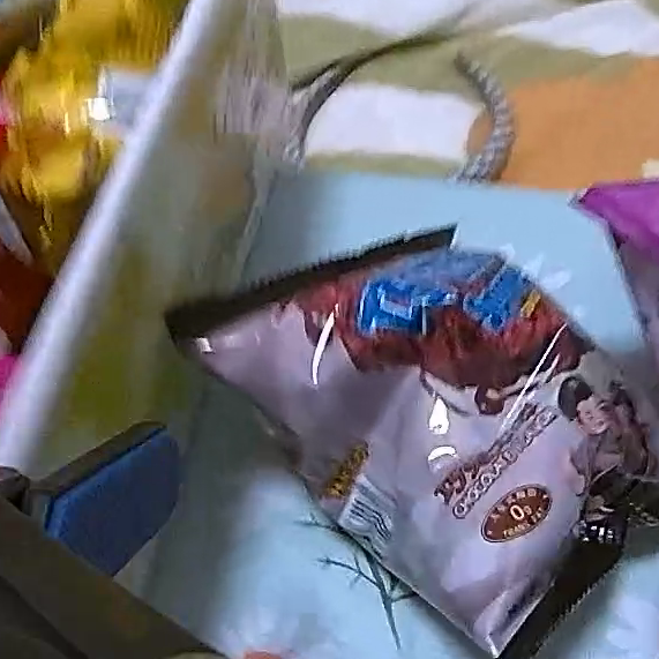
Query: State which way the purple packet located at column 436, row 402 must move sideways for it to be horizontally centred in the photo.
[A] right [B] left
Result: B
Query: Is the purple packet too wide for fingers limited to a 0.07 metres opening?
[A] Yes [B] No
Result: A
